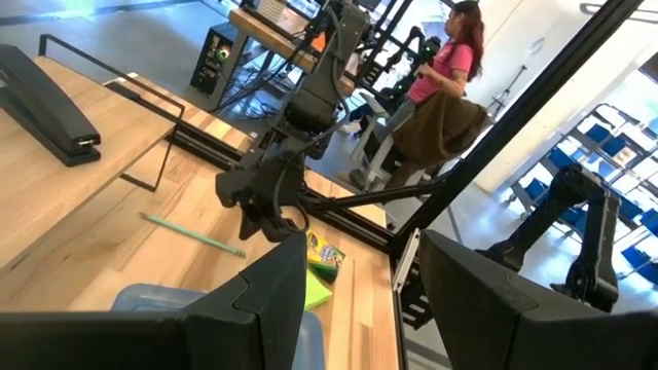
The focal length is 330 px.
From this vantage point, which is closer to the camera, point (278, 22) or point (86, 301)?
point (86, 301)

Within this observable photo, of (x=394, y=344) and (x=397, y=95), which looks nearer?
(x=394, y=344)

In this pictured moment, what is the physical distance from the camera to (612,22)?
1.798 ft

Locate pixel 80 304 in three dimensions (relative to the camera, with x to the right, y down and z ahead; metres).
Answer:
(-0.310, 0.143, 0.406)

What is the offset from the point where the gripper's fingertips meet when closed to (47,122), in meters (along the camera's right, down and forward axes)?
(-0.316, -0.090, 0.244)

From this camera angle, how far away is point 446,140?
1.85 metres

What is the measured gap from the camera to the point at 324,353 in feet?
1.76

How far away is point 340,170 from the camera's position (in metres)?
2.82

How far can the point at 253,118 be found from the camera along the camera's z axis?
2.57 meters

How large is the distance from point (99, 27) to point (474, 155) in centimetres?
303.6

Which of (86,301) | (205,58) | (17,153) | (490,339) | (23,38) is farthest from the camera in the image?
(205,58)

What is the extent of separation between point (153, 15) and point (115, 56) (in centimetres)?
112.1

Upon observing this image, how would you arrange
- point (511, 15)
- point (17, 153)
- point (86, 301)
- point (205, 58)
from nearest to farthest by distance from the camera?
point (17, 153) → point (86, 301) → point (205, 58) → point (511, 15)

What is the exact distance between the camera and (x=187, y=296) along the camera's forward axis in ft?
1.56

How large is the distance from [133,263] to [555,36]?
4871 mm

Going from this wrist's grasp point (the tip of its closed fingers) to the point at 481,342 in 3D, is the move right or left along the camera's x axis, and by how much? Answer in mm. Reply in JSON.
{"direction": "right", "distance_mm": 22}

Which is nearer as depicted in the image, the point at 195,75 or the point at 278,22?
the point at 278,22

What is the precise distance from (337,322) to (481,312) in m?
0.57

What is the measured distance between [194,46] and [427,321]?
10.790ft

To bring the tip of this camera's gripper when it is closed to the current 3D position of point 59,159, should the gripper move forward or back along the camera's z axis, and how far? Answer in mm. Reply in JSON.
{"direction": "forward", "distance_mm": 250}

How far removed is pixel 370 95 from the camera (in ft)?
7.33

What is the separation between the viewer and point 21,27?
81.13 inches

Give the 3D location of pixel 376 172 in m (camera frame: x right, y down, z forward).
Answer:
(0.285, -0.104, 2.135)

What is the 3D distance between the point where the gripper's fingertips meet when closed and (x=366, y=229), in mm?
756

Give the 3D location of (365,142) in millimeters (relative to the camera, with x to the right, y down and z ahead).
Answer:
(227, -315, 2282)

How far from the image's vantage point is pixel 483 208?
14.130 feet

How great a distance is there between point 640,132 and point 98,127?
501.5cm
